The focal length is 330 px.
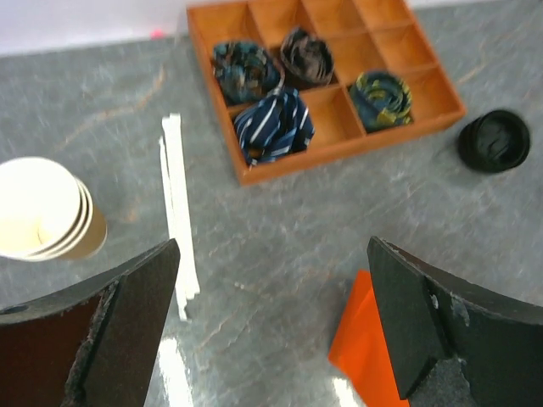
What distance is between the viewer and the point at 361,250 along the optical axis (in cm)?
44.5

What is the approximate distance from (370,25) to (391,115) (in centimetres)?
22.0

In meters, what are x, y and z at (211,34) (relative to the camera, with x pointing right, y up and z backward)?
(-0.098, 0.258, -0.500)

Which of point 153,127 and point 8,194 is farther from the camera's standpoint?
point 153,127

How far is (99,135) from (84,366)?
42.5cm

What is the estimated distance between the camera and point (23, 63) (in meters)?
0.447

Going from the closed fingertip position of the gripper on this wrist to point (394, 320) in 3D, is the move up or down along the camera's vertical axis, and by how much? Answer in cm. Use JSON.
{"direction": "down", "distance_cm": 2.3}

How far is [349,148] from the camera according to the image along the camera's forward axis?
0.448 m

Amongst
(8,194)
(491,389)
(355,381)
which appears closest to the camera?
(491,389)

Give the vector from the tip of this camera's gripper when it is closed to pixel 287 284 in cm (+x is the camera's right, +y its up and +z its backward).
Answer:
(1.5, -8.1, -26.6)

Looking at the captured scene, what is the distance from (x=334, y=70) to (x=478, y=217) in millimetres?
303

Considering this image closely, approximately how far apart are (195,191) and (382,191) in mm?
261

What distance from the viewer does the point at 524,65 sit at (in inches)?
23.69

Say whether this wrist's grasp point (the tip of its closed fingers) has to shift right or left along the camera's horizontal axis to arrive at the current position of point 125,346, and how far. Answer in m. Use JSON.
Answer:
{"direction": "left", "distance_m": 0.042}

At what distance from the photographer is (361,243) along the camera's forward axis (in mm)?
447

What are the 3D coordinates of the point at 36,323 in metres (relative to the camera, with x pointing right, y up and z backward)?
(-0.045, -0.022, -0.062)

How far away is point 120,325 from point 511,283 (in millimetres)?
536

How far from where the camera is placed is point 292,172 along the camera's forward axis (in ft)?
1.504

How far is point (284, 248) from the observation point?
0.429 m

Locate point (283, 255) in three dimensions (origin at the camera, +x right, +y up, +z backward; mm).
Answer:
(10, -65, -426)

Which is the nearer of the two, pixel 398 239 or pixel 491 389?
pixel 491 389

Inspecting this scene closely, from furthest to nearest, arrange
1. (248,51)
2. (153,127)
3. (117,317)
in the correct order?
(153,127) → (248,51) → (117,317)

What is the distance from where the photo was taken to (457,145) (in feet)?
1.694

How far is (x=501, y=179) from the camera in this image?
1.696 feet

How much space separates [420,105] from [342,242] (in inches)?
10.53

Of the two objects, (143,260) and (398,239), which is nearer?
(143,260)

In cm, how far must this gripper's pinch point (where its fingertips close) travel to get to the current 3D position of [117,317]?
7.3
